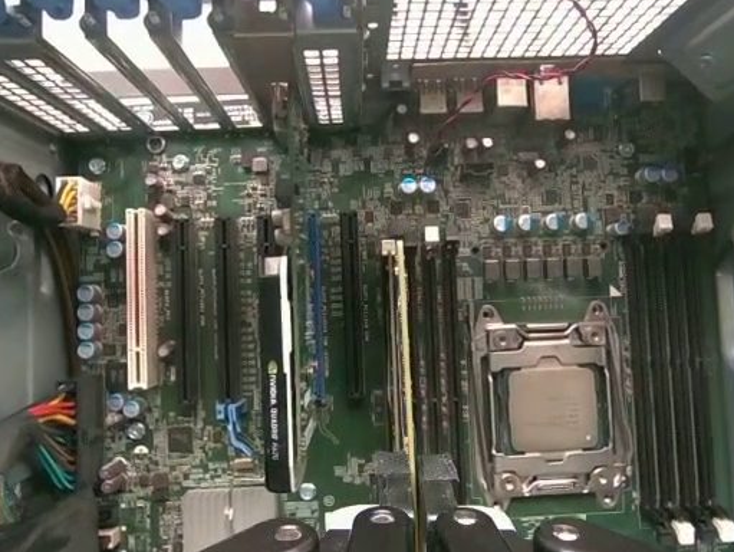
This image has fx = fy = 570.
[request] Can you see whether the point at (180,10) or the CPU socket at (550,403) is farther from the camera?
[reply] The CPU socket at (550,403)
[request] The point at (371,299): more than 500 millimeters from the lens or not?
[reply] Nope
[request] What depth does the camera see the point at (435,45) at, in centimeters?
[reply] Approximately 23.8 centimeters
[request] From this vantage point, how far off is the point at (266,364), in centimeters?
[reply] Approximately 21.5 centimeters
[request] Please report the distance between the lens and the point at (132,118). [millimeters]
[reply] Approximately 261 millimeters
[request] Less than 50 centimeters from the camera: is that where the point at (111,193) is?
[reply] Yep
